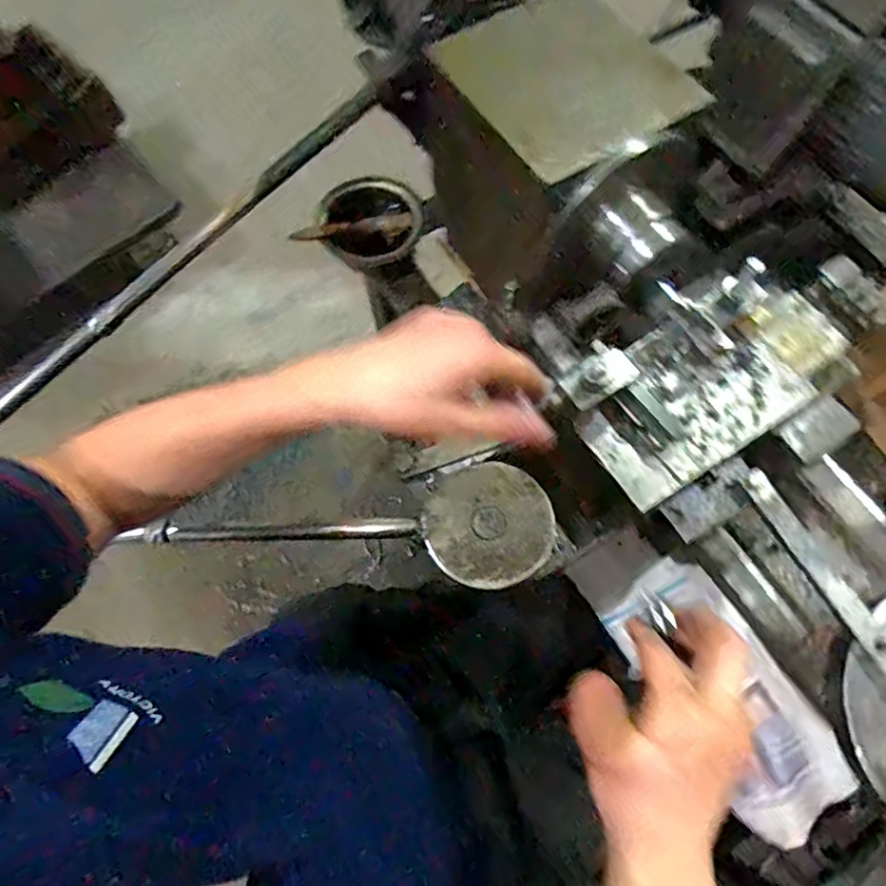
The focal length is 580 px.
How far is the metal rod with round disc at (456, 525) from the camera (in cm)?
46.9
